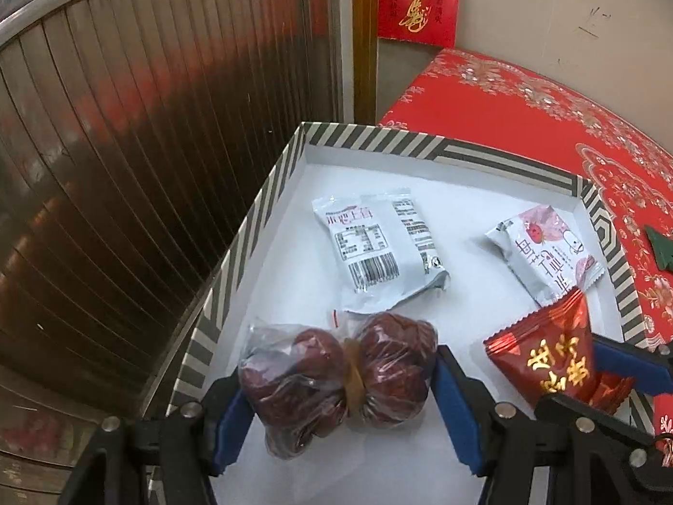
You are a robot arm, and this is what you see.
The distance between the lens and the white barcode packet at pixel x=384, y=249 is one hundred forty-four millimetres.
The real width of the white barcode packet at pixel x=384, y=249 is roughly fifty-two millimetres.
